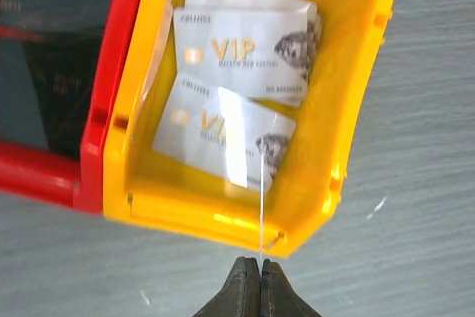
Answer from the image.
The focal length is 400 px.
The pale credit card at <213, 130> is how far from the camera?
26 cm
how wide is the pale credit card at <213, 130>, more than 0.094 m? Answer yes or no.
no
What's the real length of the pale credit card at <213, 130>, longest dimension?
8 cm
